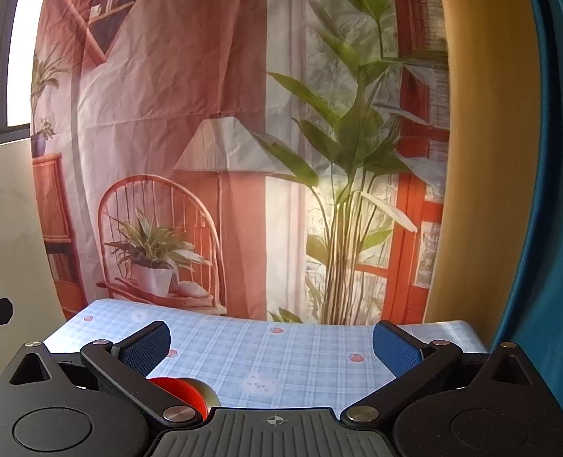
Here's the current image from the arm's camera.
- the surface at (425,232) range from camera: 0.64m.
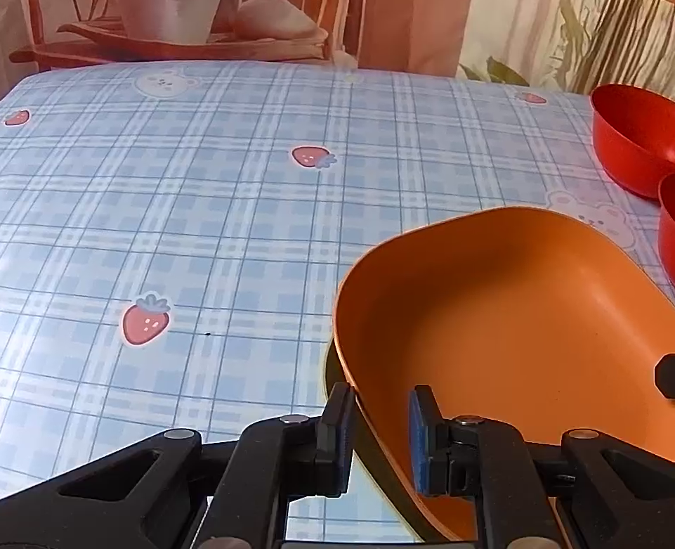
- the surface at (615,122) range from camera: 0.37m.
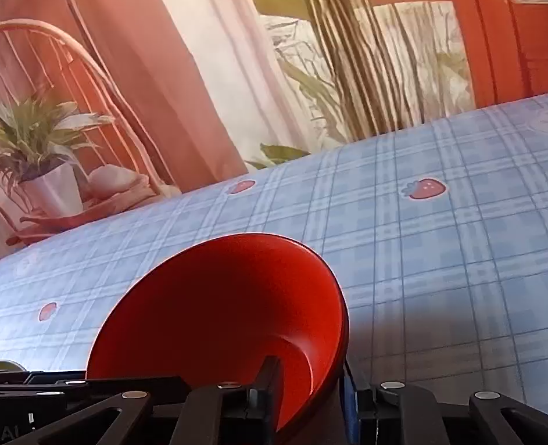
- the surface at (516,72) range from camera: 0.37m.
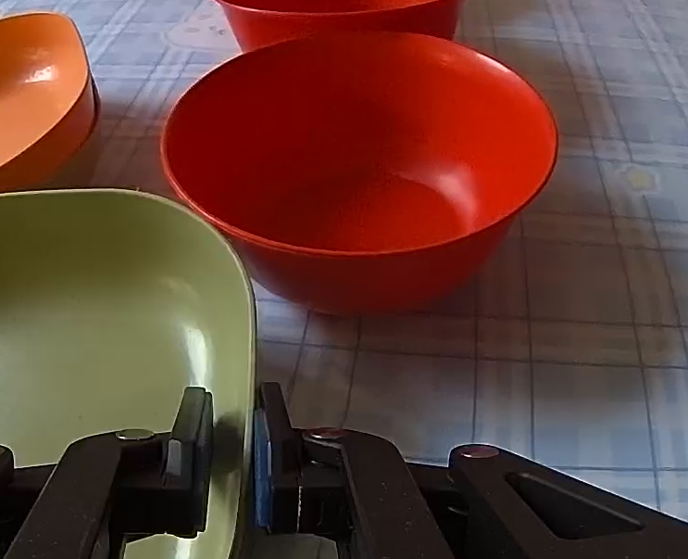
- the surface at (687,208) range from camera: 0.26m.
